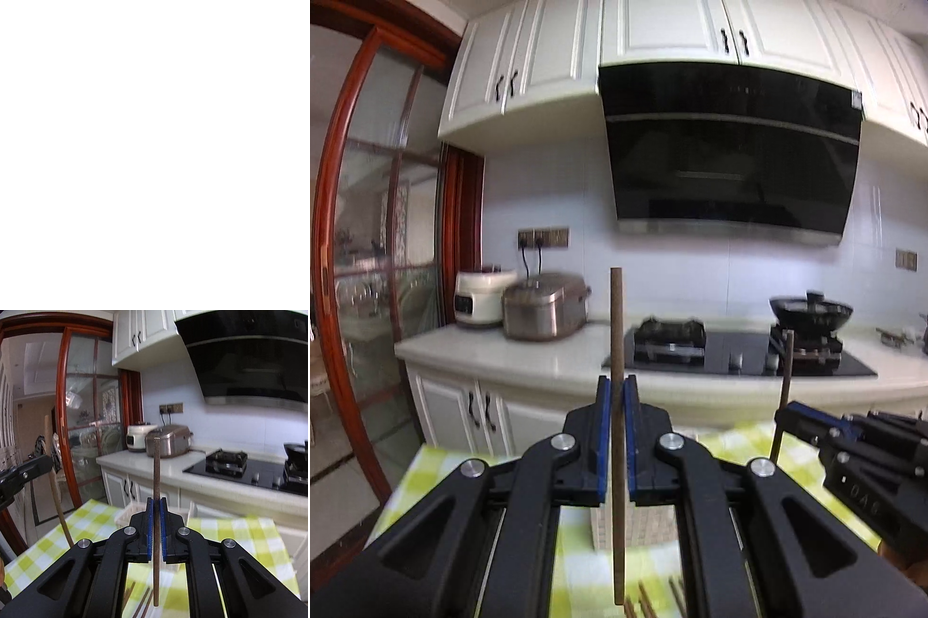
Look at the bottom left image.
Does the camera see the spot at (200, 486) from a shorter distance than the green-and-white checked tablecloth at pixel (238, 535)? Return a boolean.
false
Length of the straight line joining the spot at (67, 463) and the green-and-white checked tablecloth at pixel (238, 535)? I need it in mm. Tell me briefly.
About 1221 mm, straight-line.
Please report the distance between the lens and the spot at (86, 423). I need it in mm. Tell me briefly.
Roughly 1180 mm from the viewpoint.
Does the spot at (169, 356) appear deeper in the image than the spot at (85, 406)? Return a boolean.
false
How far does the spot at (86, 423) sit from the spot at (165, 377)? I need it in mm. Answer in a sentence.
It comes to 834 mm.
Report the depth value at the spot at (67, 463). I need it in mm. Answer in a sentence.
It's about 1054 mm away.
